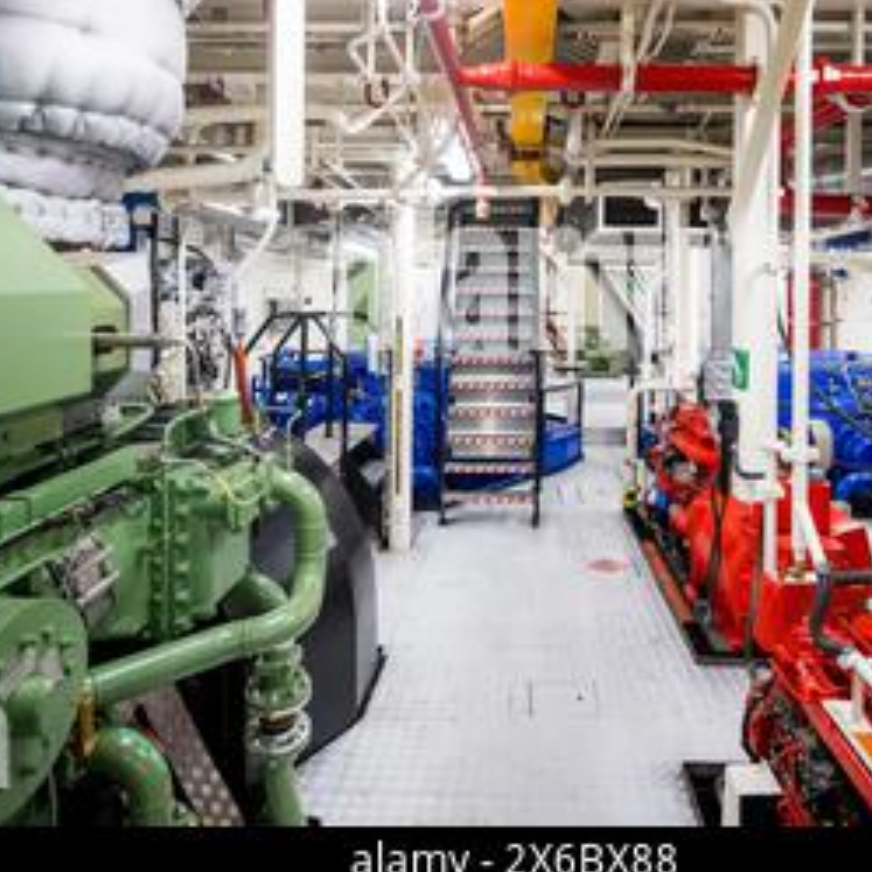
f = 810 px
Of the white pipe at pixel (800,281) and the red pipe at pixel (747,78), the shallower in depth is the white pipe.
